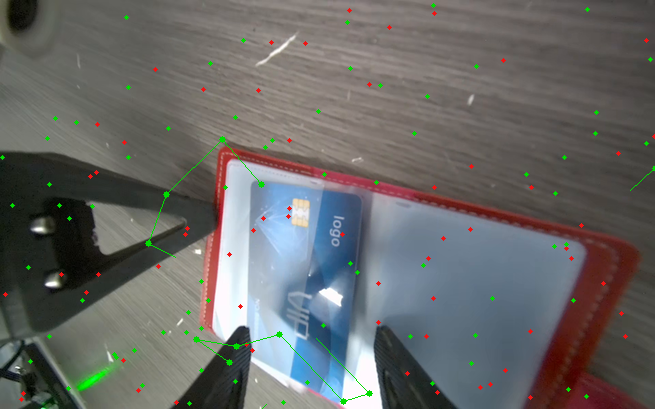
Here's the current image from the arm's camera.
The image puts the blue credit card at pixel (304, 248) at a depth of 4 inches.
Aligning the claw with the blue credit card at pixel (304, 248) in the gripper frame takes 0 inches left and 1 inch up.
